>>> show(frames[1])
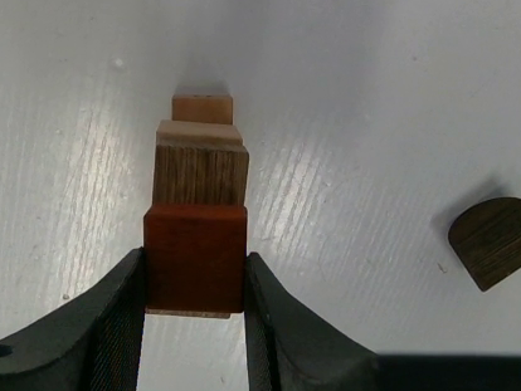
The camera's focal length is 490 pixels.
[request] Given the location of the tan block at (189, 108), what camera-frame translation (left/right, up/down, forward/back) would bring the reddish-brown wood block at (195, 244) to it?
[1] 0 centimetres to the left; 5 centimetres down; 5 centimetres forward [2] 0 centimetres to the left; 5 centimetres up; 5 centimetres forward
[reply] 2
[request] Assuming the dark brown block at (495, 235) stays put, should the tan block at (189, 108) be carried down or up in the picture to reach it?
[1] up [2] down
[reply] 2
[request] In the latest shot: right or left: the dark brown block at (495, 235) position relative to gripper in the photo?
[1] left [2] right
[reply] 2
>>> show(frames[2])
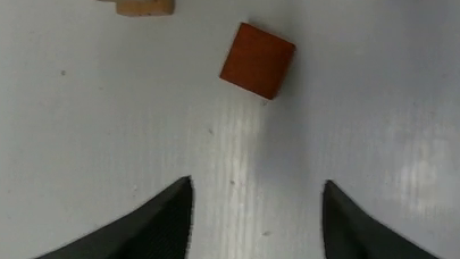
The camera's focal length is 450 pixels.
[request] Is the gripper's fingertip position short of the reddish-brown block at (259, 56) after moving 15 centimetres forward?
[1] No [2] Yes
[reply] 1
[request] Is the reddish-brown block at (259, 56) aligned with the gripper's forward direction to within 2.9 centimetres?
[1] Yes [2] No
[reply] 1
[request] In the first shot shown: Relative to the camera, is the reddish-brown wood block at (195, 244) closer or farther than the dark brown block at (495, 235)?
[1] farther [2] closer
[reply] 2
